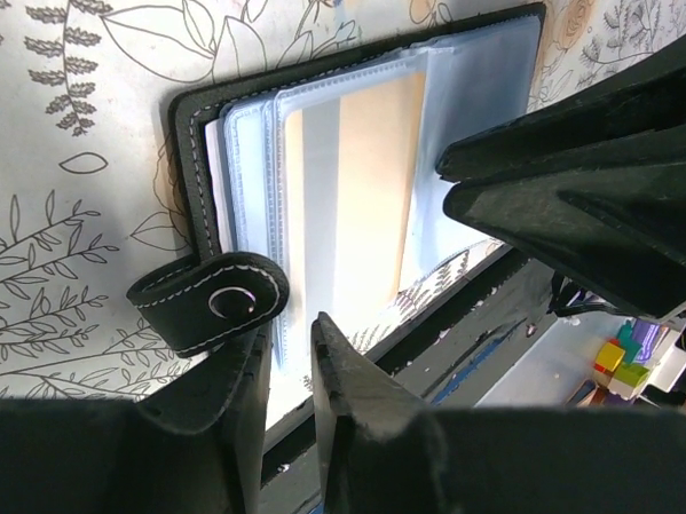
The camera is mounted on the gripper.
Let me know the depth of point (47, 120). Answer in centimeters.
It's about 8.7 centimeters away.
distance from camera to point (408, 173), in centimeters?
It's roughly 16.7 centimeters from the lens.
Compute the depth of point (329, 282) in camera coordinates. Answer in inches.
It's about 6.3 inches away.
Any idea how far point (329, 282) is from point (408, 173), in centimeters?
It's about 4.5 centimeters.
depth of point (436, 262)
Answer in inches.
Point (436, 262) sits about 8.6 inches away.
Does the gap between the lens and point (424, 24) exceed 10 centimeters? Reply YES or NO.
YES
